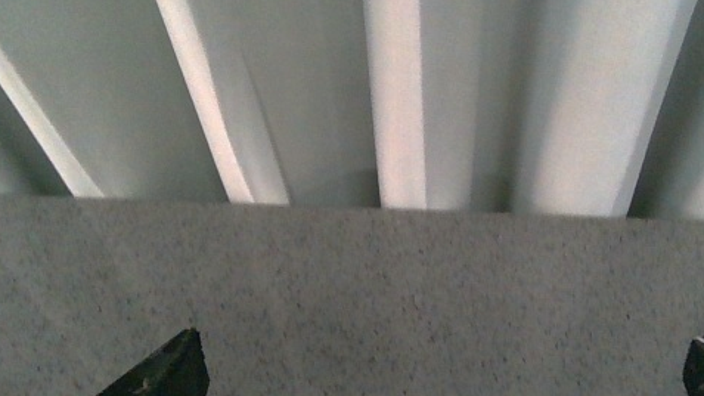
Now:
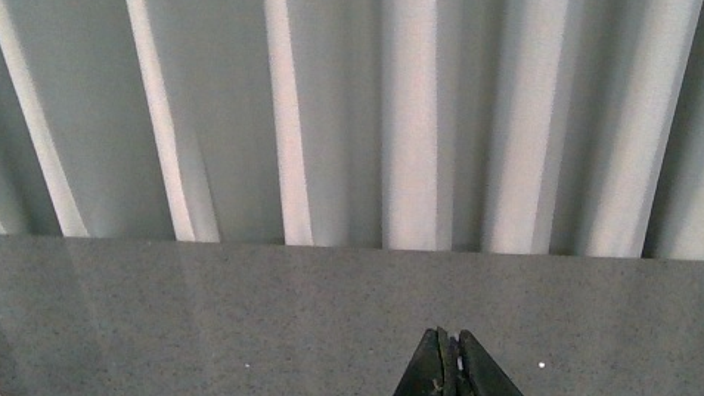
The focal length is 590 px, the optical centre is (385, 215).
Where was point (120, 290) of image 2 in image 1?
[159, 302]
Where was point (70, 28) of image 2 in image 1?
out of view
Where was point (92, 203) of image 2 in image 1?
[101, 157]
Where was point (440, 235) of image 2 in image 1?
[615, 197]
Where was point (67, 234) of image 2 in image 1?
[76, 194]
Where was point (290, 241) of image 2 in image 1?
[387, 200]
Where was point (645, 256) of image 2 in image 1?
out of view
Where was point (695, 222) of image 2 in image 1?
out of view
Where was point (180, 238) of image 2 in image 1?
[235, 200]
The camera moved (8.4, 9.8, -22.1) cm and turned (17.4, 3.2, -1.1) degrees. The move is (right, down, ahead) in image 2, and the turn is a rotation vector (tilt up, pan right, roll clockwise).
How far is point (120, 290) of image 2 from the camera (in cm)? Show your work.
Same point in image 1: (159, 302)
Lens distortion: small
Without the rotation = (159, 302) rotated by (-17.4, -3.2, 1.1) degrees = (92, 500)
Parallax in y = 500 - 290 = 210 px
Pixels from centre = 500 - 215 = 285 px
Depth = (focal length * move down - pixels from centre * move ahead) / parallax = (590 * 9.8 - 285 * (-22.1)) / 210 = (5782 - (-6298.5)) / 210 = 12080.5 / 210 = 57.5 cm
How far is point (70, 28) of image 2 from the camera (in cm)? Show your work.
Same point in image 1: out of view, so can't triangulate
Estimated depth: about 55.3 cm
